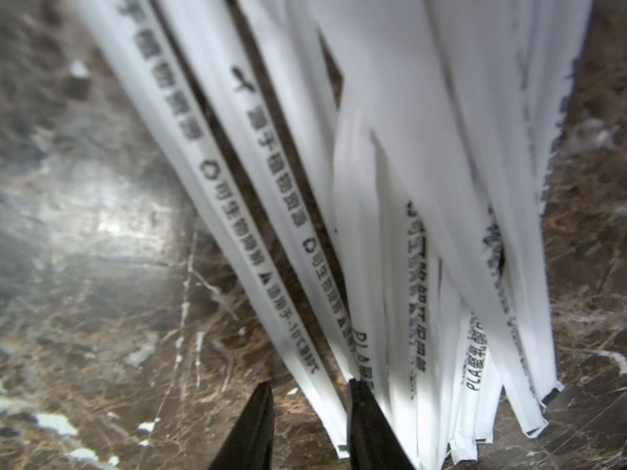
Between point (146, 446) and point (574, 366), which is nearer the lens?
point (146, 446)

What's the depth to point (162, 271)? No need to be exact.
roughly 0.07 m

Could you estimate how far point (281, 429) is from the camera? No need to be exact.
roughly 0.12 m

What depth would a depth sensor at the camera report for point (581, 192)? No need to be exact.
roughly 0.09 m

What's the length of the vector from point (574, 366) to point (146, 446)? No need to be exact.
roughly 0.21 m

